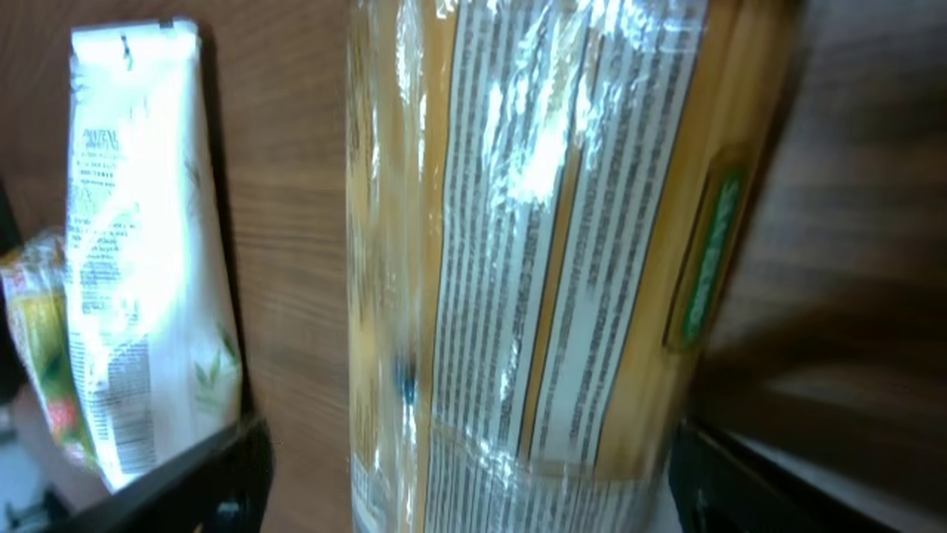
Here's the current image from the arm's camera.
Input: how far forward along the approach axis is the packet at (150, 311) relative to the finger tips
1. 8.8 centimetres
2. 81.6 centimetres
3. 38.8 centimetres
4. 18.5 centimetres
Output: 1. 8.8 centimetres
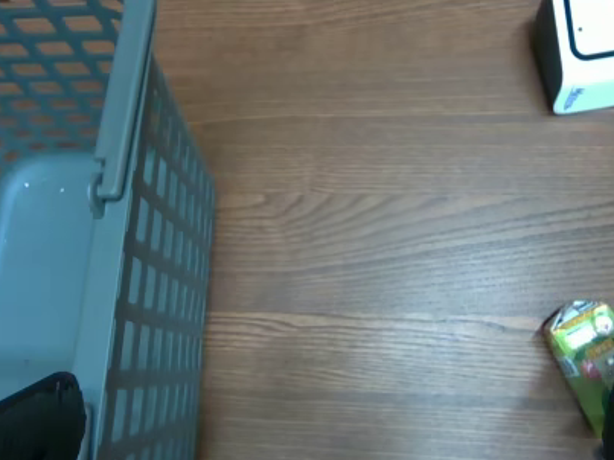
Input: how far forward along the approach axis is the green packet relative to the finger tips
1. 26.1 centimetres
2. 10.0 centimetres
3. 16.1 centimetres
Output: 1. 26.1 centimetres
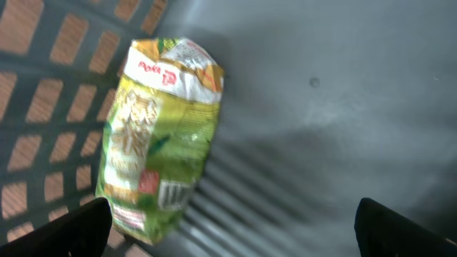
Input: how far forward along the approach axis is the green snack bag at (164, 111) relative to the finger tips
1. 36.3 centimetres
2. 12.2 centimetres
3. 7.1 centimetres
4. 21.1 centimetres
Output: 3. 7.1 centimetres
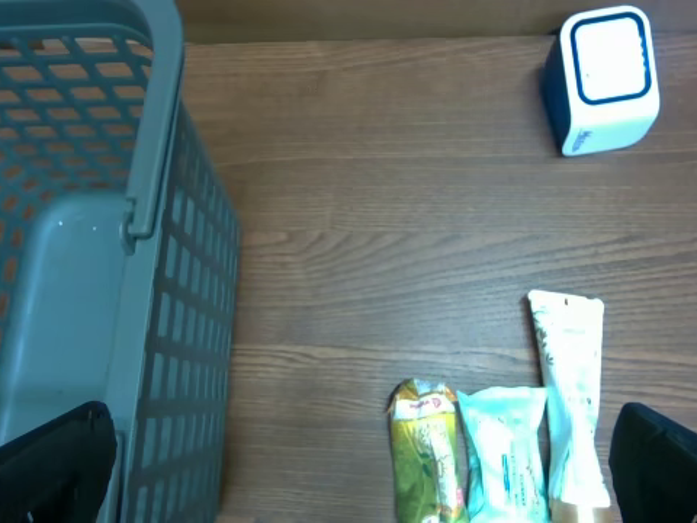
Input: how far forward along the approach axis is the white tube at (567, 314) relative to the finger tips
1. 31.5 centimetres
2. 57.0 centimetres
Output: 1. 31.5 centimetres
